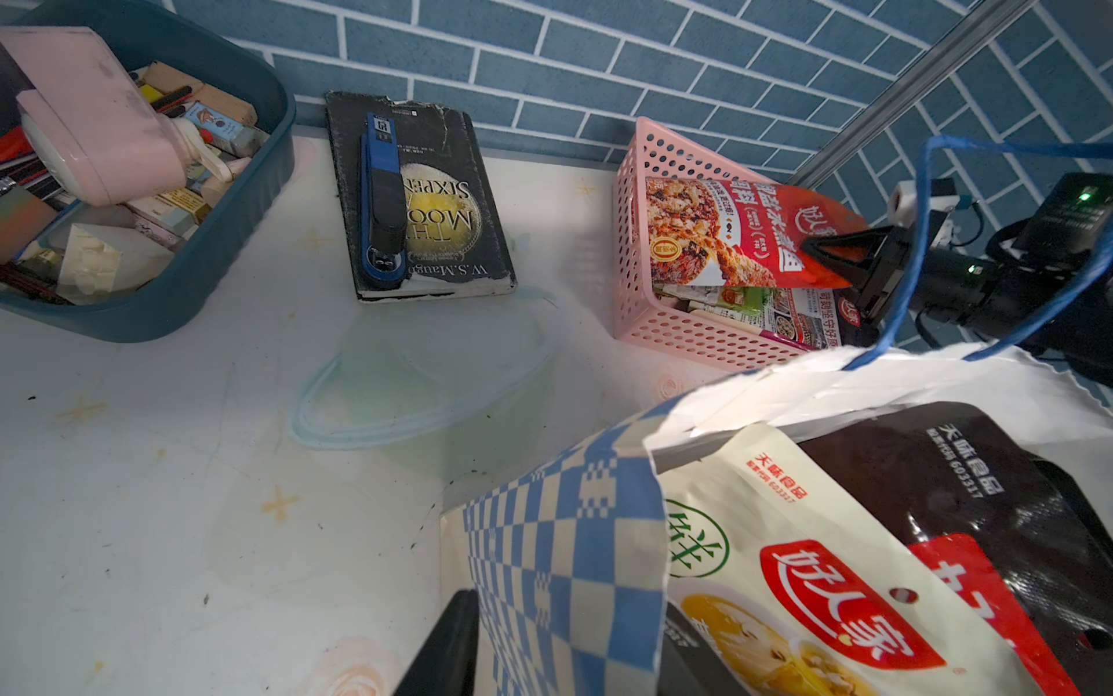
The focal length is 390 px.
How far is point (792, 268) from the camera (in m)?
0.44
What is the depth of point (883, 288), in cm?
37.5
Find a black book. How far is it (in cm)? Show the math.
Position in the image: (458, 252)
Endpoints: (341, 205), (487, 180)
Span in pixels = √((487 - 341)² + (205 - 180)²) = 148 px
True span ≈ 14.7 cm
Distance = focal length · true span / span in pixels = 390 · 14.7 / 148 = 38.7 cm
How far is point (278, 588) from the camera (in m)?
0.26
